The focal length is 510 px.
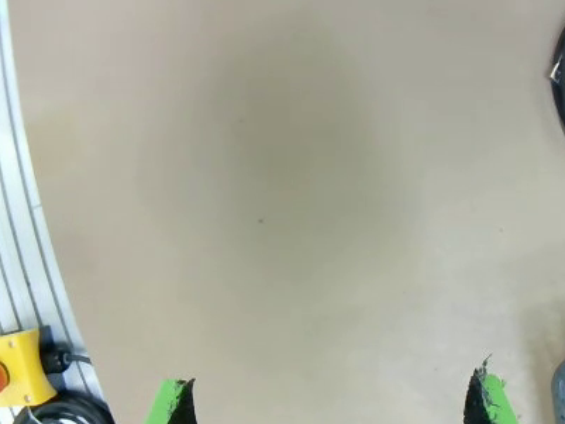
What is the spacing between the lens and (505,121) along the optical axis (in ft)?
0.991

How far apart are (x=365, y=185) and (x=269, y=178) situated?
6.0cm

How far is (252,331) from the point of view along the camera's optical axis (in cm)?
32.4

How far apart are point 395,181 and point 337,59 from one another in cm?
8.6

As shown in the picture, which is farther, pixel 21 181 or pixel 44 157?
pixel 21 181

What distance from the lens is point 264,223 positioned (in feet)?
1.058

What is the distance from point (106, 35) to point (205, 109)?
3.82 inches

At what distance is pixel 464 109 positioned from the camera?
12.03 inches

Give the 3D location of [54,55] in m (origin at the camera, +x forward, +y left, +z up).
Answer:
(0.343, 0.172, 0.117)

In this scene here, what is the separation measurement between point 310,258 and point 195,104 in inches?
4.94

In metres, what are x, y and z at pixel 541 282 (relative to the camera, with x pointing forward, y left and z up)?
(0.299, -0.168, -0.045)

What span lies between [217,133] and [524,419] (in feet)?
0.932

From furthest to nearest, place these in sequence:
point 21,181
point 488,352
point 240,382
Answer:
1. point 21,181
2. point 240,382
3. point 488,352

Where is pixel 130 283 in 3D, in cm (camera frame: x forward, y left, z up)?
(33.5, 10.5, -4.8)

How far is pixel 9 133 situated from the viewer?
19.67 inches

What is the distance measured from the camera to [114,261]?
33.7 cm

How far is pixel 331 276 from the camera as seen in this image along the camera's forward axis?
317 mm

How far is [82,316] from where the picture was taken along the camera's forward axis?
341 mm

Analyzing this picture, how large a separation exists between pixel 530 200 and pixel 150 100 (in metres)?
0.260

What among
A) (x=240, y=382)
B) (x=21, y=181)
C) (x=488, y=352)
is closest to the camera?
(x=488, y=352)

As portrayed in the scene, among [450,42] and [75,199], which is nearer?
[450,42]

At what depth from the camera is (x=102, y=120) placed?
13.28 inches

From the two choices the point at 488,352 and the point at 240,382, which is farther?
the point at 240,382
